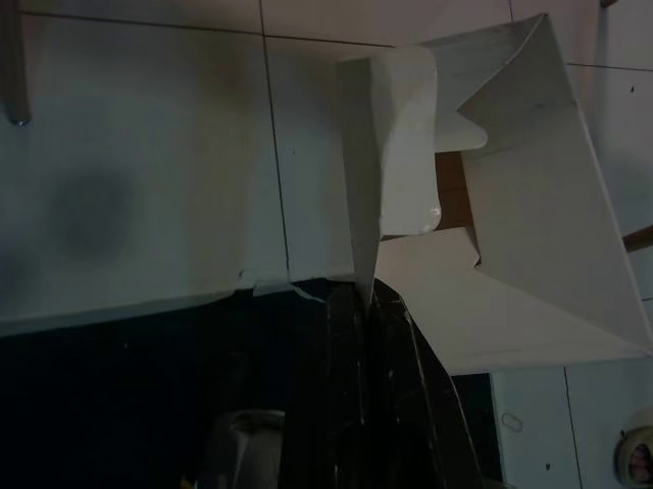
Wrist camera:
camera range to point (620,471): 92 cm
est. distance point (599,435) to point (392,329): 110 cm
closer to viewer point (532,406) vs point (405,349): point (405,349)
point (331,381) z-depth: 7 cm
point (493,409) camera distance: 82 cm
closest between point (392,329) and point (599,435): point (392,329)
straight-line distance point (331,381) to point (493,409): 88 cm
